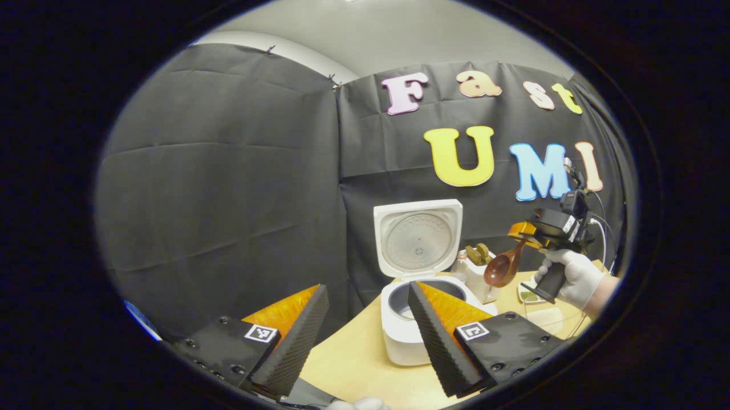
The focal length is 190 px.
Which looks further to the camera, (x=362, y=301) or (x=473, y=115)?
(x=362, y=301)

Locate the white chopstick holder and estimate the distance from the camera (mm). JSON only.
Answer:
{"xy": [477, 275], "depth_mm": 481}

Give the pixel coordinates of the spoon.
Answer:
[505,266]

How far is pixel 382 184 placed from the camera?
1.013 meters

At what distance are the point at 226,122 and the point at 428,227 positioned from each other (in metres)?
0.906

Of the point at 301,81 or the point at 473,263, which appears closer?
the point at 473,263

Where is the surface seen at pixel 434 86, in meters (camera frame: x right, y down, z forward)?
(0.416, -0.830, 0.813)

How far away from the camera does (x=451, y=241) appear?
506mm

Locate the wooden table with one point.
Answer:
[353, 364]

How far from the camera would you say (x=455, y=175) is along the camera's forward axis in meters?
0.815

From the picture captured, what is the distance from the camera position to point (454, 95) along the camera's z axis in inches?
29.98

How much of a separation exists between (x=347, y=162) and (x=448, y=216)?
0.797m

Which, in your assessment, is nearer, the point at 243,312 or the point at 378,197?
the point at 243,312

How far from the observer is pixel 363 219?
3.546 ft

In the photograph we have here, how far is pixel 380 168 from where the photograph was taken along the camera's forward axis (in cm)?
101.1

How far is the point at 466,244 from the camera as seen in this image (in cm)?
82.3

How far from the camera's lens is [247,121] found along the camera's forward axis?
0.607 m

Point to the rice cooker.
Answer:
(408,330)

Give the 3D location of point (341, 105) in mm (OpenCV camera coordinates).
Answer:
(-179, -846, 1131)

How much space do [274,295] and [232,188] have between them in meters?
0.555

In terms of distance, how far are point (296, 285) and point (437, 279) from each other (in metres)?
0.648
